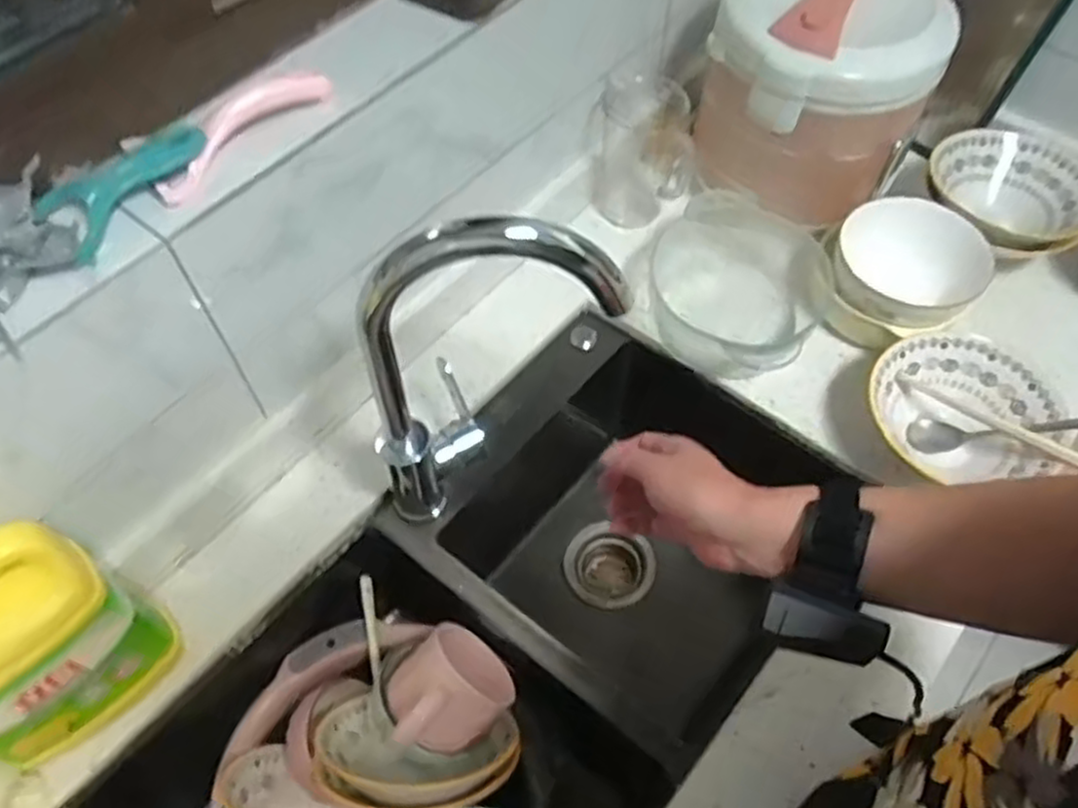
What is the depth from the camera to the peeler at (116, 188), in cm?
50.7
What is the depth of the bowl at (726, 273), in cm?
80.0
